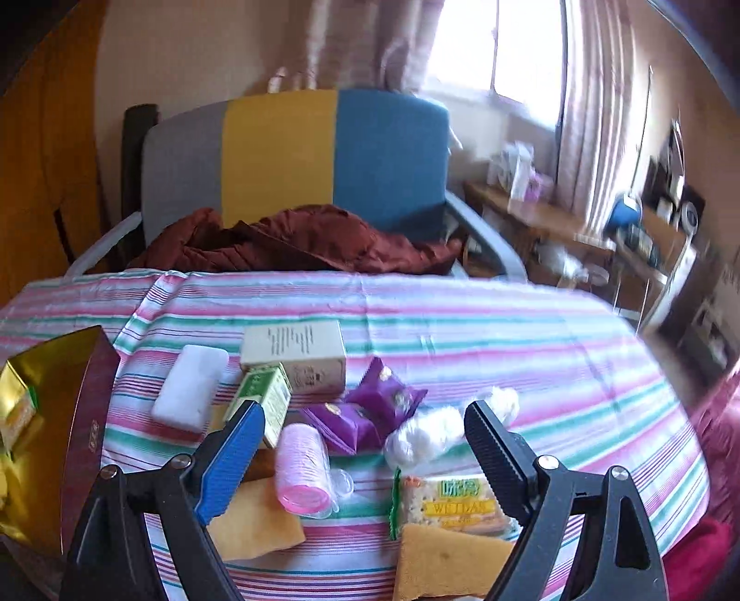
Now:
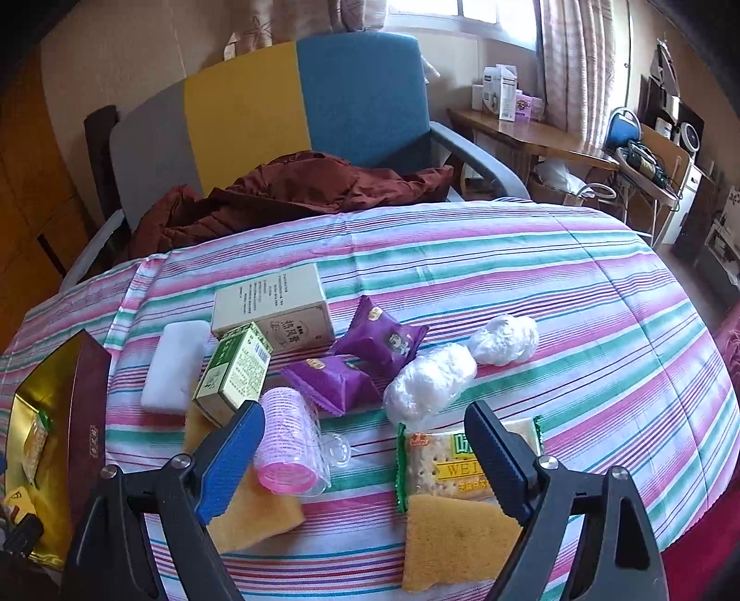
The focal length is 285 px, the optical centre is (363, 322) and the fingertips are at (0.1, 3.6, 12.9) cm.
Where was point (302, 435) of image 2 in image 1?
[321, 466]
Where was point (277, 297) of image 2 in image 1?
[304, 346]
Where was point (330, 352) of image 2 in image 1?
[342, 400]
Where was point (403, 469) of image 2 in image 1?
[396, 504]
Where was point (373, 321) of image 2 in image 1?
[382, 379]
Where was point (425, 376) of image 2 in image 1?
[423, 430]
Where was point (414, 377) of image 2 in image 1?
[414, 430]
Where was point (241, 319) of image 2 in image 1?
[269, 359]
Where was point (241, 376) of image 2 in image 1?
[270, 409]
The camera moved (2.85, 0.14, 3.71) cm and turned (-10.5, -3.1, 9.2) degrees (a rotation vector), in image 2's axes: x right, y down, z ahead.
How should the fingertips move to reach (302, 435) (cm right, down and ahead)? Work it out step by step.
Same point in image 1: (321, 466)
Lens distortion: noticeable, but triangulation still works here
Without the rotation = (321, 466) rotated by (10.5, 3.1, -9.2) degrees = (357, 408)
Shift in x = 357 − 302 = 55 px
Pixels from centre = 357 − 363 = -6 px
Depth = (focal length × move right − pixels from centre × move ahead) / shift = (285 × 2.85 − (-6) × 3.71) / 55 = (812.25 − (-22.26)) / 55 = 834.51 / 55 = 15.2 cm
Right of the camera ≈ -3.5 cm
Down from the camera ≈ 6.5 cm
Offset = (right, down, depth) − fingertips = (-3.5, 6.5, 15.2) − (0.1, 3.6, 12.9) = (-3.6, 2.9, 2.3) cm
Between the fingers? no
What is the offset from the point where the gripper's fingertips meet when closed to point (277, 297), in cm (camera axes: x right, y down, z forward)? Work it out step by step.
Same point in image 1: (304, 346)
Lens distortion: small
Without the rotation = (304, 346) rotated by (10.5, 3.1, -9.2) degrees = (320, 302)
Shift in x = 320 − 277 = 43 px
Pixels from centre = 320 − 363 = -43 px
Depth = (focal length × move right − pixels from centre × move ahead) / shift = (285 × 2.85 − (-43) × 3.71) / 43 = (812.25 − (-159.53)) / 43 = 971.78 / 43 = 22.6 cm
Right of the camera ≈ -7.0 cm
Down from the camera ≈ -2.0 cm
Offset = (right, down, depth) − fingertips = (-7.0, -2.0, 22.6) − (0.1, 3.6, 12.9) = (-7.1, -5.6, 9.7) cm
Between the fingers? no
